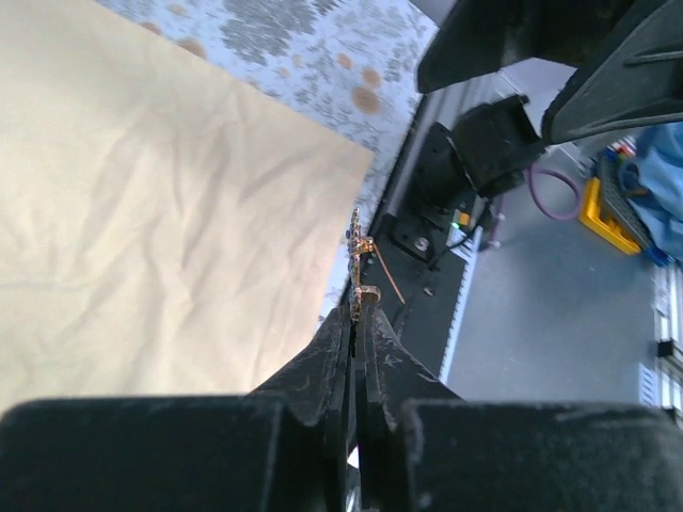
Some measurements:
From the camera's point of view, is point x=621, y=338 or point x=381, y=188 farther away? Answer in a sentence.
Of the pair point x=381, y=188 and point x=621, y=338, the one farther out is point x=621, y=338.
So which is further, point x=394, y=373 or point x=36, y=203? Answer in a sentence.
Between point x=394, y=373 and point x=36, y=203, the more distant from the lens is point x=36, y=203.
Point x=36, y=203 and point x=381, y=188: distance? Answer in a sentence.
The distance of point x=36, y=203 from point x=381, y=188 is about 32.4cm.
